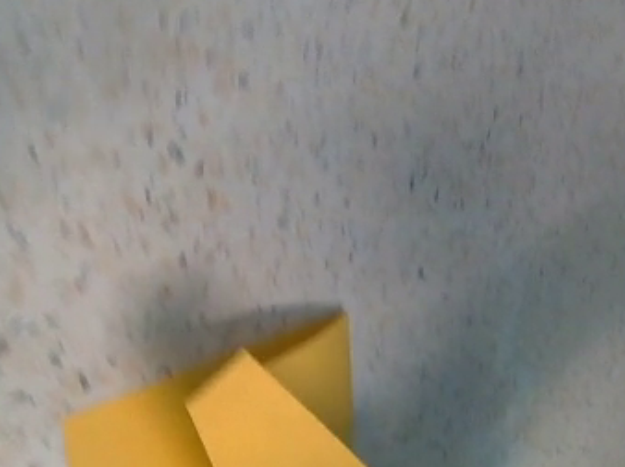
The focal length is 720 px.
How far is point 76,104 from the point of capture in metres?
0.151

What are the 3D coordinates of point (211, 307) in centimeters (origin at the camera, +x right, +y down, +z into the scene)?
(-2.5, 1.9, 18.2)

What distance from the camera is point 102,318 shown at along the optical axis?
158 mm

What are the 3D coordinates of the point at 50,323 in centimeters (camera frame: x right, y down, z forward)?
(-5.5, 1.9, 14.9)

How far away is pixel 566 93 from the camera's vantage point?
332mm

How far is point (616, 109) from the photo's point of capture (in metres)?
0.379

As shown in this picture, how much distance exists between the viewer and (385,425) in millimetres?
243

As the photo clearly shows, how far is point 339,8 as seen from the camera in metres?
0.210

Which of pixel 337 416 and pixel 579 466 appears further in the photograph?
pixel 579 466

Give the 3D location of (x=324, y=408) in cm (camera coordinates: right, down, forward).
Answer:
(0.4, 5.4, 21.7)

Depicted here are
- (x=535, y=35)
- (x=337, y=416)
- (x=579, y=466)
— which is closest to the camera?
(x=337, y=416)

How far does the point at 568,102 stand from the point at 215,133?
21.3 centimetres

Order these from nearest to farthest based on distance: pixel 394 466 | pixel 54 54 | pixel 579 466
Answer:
pixel 54 54
pixel 394 466
pixel 579 466

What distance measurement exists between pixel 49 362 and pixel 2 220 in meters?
0.031

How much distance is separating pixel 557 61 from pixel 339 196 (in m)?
0.159

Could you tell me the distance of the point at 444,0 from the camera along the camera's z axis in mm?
250

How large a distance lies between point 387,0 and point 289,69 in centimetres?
5.0

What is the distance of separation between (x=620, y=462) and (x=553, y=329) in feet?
0.505

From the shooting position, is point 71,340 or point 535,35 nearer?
point 71,340

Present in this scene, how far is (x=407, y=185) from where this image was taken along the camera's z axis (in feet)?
0.796

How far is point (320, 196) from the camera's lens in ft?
0.689

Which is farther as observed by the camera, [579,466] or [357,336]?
[579,466]

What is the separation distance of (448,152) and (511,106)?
5.1 centimetres
